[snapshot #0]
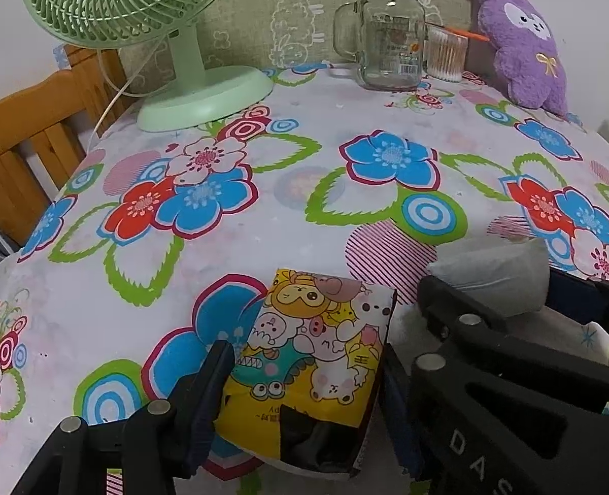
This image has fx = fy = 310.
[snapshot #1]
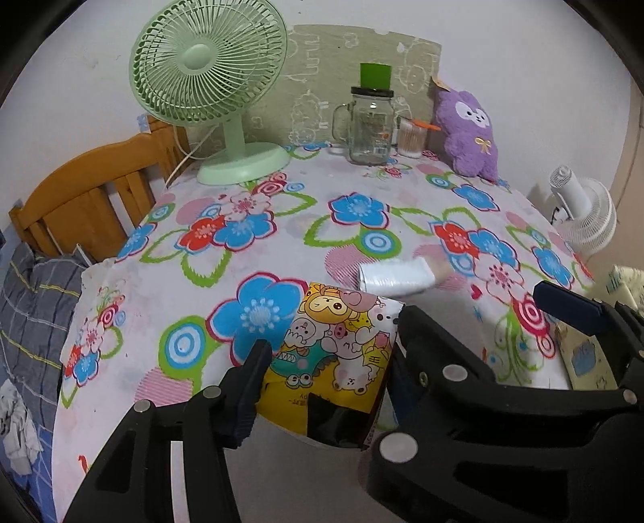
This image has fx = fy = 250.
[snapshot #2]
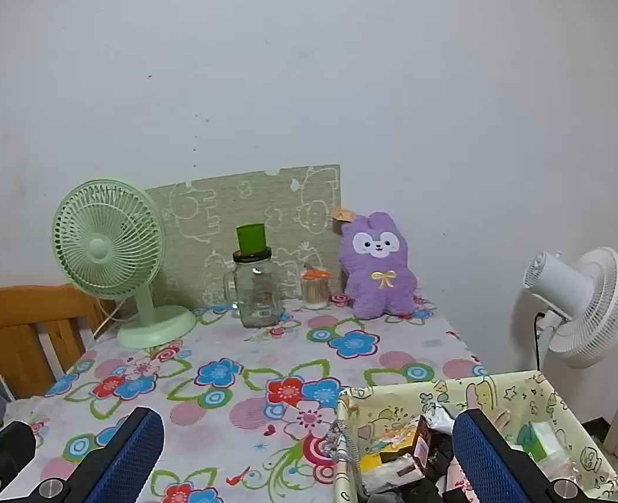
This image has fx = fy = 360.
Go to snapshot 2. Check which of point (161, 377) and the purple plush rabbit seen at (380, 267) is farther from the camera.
the purple plush rabbit seen at (380, 267)
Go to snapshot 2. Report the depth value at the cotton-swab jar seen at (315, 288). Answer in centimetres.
71.2 cm
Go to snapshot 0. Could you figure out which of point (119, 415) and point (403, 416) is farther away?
point (119, 415)
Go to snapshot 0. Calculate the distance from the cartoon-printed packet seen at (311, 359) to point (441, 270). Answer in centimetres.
6.4 cm
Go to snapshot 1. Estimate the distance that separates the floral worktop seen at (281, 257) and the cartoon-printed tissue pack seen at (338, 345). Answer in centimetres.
14.8 cm
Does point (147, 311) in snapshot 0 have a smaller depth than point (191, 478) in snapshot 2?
yes
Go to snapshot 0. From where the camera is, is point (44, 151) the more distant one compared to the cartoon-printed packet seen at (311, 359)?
yes
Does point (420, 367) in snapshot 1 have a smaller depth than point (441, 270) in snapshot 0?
yes
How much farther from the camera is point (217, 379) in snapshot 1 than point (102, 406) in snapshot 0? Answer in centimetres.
4.1 cm
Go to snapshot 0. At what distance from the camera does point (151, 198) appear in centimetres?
21.3 cm
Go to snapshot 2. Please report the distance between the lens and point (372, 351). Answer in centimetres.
53.6 cm
